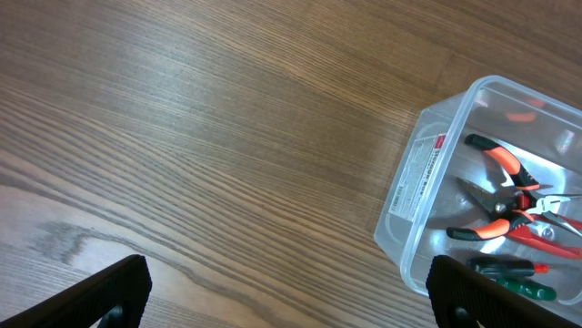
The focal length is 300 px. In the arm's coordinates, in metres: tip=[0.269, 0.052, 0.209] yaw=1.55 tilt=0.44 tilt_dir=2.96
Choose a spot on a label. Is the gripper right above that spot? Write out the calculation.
Label: pixel (411, 187)
Where the gripper would land: (274, 191)
Gap right in the image ≈ 0.123 m
Gap up in the image ≈ 0.011 m
Image right, in the arm's axes = (cos(yaw), sin(yaw)) = (cos(1.55), sin(1.55)) = (0.021, 1.000)
Image up, in the arm's axes = (-sin(yaw), cos(yaw)) = (-1.000, 0.021)
Move = gap right × image right + gap up × image up = 0.123 × (0.021, 1.000) + 0.011 × (-1.000, 0.021) = (-0.008, 0.123) m
Target = tip + move = (0.269, 0.052) + (-0.008, 0.123) = (0.261, 0.175) m
Distance to move = √((-0.008)² + 0.123²) = 0.123 m
Lined up (within 0.02 m)? 0.123 ≥ 0.02, so no
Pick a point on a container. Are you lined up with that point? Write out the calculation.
Container: pixel (548, 131)
Where the gripper would land: (274, 191)
Gap right in the image ≈ 0.318 m
Gap up in the image ≈ 0.071 m
Image right, in the arm's axes = (cos(yaw), sin(yaw)) = (cos(1.55), sin(1.55)) = (0.021, 1.000)
Image up, in the arm's axes = (-sin(yaw), cos(yaw)) = (-1.000, 0.021)
Move = gap right × image right + gap up × image up = 0.318 × (0.021, 1.000) + 0.071 × (-1.000, 0.021) = (-0.064, 0.319) m
Target = tip + move = (0.269, 0.052) + (-0.064, 0.319) = (0.205, 0.371) m
Distance to move = √((-0.064)² + 0.319²) = 0.325 m
Lined up (within 0.02 m)? 0.325 ≥ 0.02, so no
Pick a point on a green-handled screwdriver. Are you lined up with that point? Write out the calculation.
Green-handled screwdriver: pixel (536, 291)
Where the gripper would land: (274, 191)
Gap right in the image ≈ 0.302 m
Gap up in the image ≈ -0.114 m
Image right, in the arm's axes = (cos(yaw), sin(yaw)) = (cos(1.55), sin(1.55)) = (0.021, 1.000)
Image up, in the arm's axes = (-sin(yaw), cos(yaw)) = (-1.000, 0.021)
Move = gap right × image right + gap up × image up = 0.302 × (0.021, 1.000) + (-0.114) × (-1.000, 0.021) = (0.120, 0.300) m
Target = tip + move = (0.269, 0.052) + (0.120, 0.300) = (0.389, 0.352) m
Distance to move = √(0.120² + 0.300²) = 0.323 m
Lined up (within 0.02 m)? 0.323 ≥ 0.02, so no
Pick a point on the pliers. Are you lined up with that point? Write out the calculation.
Pliers: pixel (516, 215)
Where the gripper would land: (274, 191)
Gap right in the image ≈ 0.261 m
Gap up in the image ≈ -0.024 m
Image right, in the arm's axes = (cos(yaw), sin(yaw)) = (cos(1.55), sin(1.55)) = (0.021, 1.000)
Image up, in the arm's axes = (-sin(yaw), cos(yaw)) = (-1.000, 0.021)
Move = gap right × image right + gap up × image up = 0.261 × (0.021, 1.000) + (-0.024) × (-1.000, 0.021) = (0.029, 0.260) m
Target = tip + move = (0.269, 0.052) + (0.029, 0.260) = (0.298, 0.312) m
Distance to move = √(0.029² + 0.260²) = 0.262 m
Lined up (within 0.02 m)? 0.262 ≥ 0.02, so no
